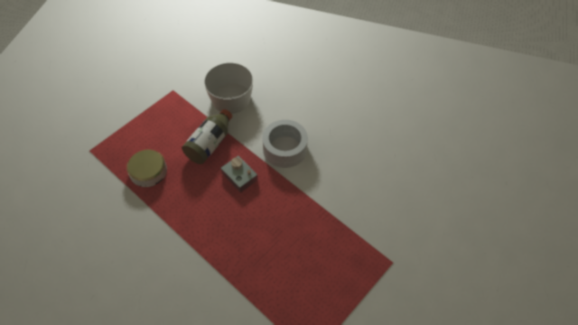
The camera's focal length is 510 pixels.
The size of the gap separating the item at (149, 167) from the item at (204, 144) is 45 mm.
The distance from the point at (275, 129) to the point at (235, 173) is 145 mm.
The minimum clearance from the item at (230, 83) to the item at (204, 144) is 12 mm.
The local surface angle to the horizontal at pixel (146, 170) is 0°.
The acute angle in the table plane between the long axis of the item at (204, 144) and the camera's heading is 30°.
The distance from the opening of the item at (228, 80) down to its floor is 64 mm.
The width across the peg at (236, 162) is 25 mm.
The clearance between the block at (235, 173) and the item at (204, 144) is 41 mm.
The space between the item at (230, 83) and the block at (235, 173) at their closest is 138 mm.
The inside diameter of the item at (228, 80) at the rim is 117 mm.
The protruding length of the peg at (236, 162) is 12 mm.
